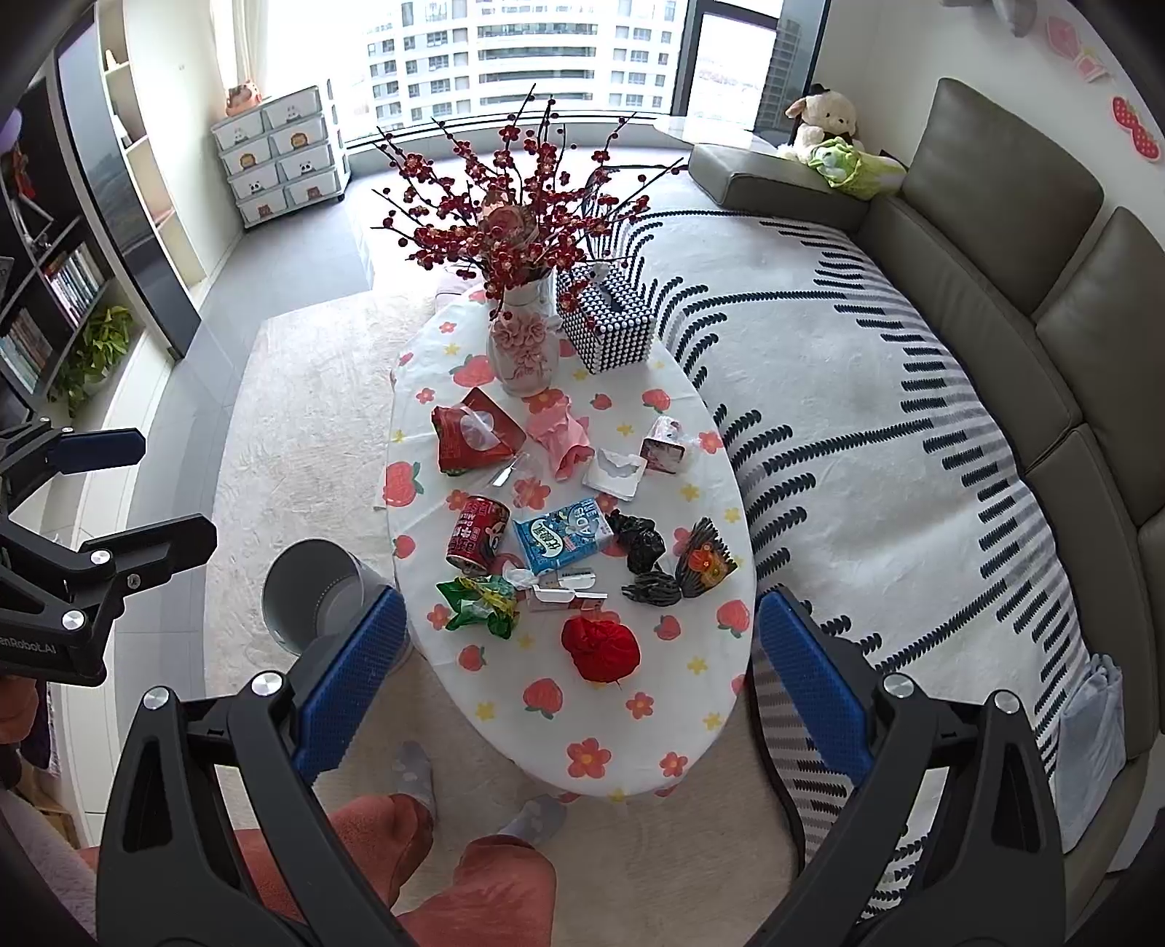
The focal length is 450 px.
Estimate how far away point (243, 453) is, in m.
1.11
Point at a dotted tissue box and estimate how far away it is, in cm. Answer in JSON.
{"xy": [605, 325], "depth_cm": 69.1}
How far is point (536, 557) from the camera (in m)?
0.56
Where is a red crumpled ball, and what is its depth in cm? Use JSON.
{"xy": [601, 649], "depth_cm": 49.1}
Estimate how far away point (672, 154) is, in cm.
244.0
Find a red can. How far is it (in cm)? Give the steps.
Pixel: (478, 534)
Opposite edges: (453, 528), (499, 543)
Span in pixels = √((499 - 453)² + (543 - 528)²) = 48 px
True span ≈ 6.2 cm
Distance from the camera = focal length × true span / span in pixels = 450 × 6.2 / 48 = 58.1 cm
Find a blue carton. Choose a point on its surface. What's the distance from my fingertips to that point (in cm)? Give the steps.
Where the fingertips would meet: at (585, 592), depth ≈ 12.9 cm
Blue carton: at (563, 534), depth ≈ 58.2 cm
Ahead = object depth - fingertip depth = 58.2 - 12.9 = 45.3 cm
Right of the fingertips ≈ -2.5 cm
Down from the fingertips ≈ 4.9 cm
Distance = √(ahead² + right² + down²) = √(45.3² + (-2.5)² + 4.9²) = 45.6 cm
